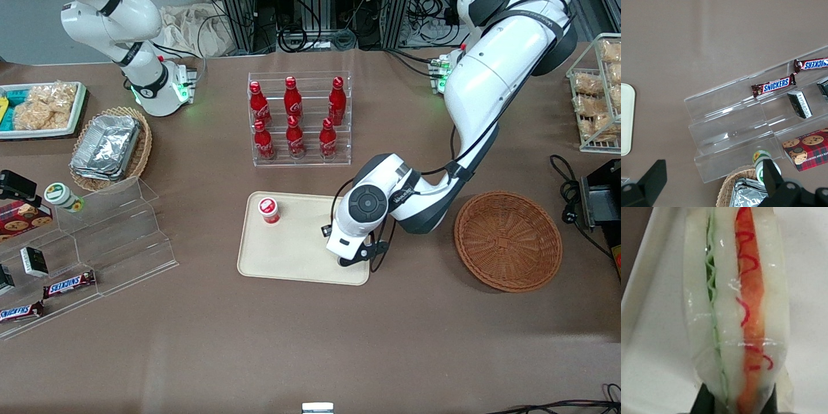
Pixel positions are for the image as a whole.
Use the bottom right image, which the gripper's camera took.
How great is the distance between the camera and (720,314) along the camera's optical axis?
5.39 inches

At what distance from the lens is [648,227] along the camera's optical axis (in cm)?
22.0

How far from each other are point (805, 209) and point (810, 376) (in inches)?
5.05

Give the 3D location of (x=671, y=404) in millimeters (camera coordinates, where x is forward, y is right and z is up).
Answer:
(285, -39, -73)

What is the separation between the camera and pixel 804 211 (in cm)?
20.2

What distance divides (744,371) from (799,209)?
116mm

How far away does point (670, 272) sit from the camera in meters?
0.23

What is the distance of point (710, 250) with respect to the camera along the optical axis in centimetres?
14.4

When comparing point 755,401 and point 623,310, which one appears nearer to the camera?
point 755,401

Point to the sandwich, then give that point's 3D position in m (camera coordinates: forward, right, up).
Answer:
[732, 297], at (0.137, 0.004, 0.006)

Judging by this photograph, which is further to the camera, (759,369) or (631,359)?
(631,359)

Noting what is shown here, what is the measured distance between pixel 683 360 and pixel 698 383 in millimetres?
22

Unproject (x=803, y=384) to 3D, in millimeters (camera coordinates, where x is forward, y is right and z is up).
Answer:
(262, 61, -57)

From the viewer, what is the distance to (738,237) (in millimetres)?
144

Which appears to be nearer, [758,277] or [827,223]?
[758,277]

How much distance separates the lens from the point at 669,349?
26.1cm

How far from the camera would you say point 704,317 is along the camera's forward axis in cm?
14.0
